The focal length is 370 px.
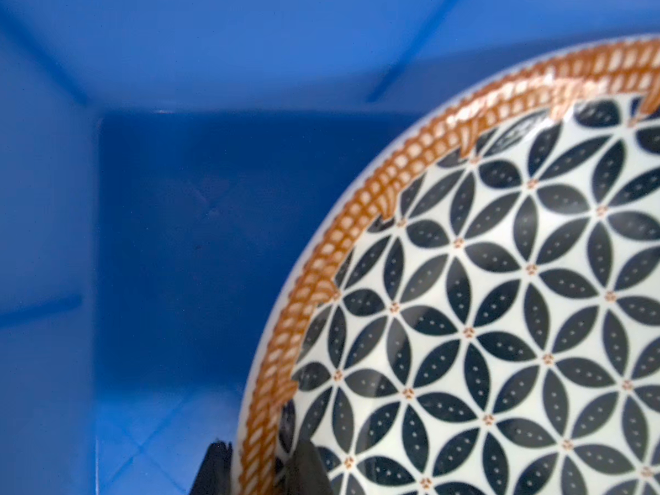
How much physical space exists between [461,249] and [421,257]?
0.014m

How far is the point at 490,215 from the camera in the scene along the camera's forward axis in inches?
5.07

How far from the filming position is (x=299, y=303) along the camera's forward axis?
9.3 centimetres

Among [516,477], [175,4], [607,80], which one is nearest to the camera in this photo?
[175,4]

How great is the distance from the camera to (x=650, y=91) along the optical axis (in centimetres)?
12.0

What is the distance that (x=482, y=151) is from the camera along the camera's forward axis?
0.119 m

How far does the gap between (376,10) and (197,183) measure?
0.244 ft

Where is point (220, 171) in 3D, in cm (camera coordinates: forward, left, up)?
(12.4, 3.8, 2.5)

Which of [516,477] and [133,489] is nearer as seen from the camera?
[133,489]

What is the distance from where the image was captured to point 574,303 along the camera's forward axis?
5.56 inches

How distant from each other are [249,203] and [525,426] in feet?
0.380

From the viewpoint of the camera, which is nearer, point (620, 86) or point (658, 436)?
point (620, 86)

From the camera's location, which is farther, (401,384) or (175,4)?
(401,384)

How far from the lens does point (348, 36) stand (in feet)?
0.276

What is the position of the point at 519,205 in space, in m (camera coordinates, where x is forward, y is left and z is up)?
(0.131, -0.057, 0.012)

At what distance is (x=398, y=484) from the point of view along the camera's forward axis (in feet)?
0.408

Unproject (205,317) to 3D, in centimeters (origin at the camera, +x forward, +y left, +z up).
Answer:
(12.3, 4.3, -2.3)

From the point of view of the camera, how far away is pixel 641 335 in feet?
0.475

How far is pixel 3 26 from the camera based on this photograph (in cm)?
5.9

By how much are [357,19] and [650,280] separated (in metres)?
0.129

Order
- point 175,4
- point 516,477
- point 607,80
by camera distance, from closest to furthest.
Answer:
1. point 175,4
2. point 607,80
3. point 516,477

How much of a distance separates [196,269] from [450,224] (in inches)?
3.28

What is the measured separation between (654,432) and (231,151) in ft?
0.543
